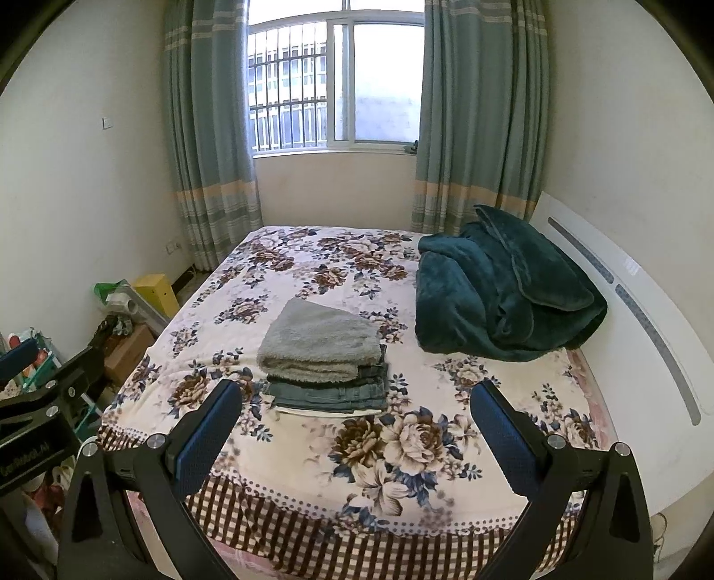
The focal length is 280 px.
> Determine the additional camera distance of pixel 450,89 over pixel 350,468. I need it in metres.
0.539 metres.
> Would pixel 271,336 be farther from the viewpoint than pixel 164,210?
No.
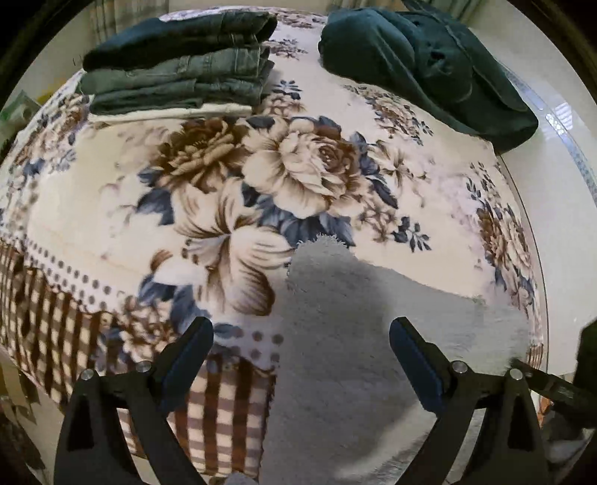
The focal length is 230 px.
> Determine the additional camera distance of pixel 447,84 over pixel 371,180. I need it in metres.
0.070 metres.
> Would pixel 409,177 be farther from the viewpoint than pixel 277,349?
Yes.
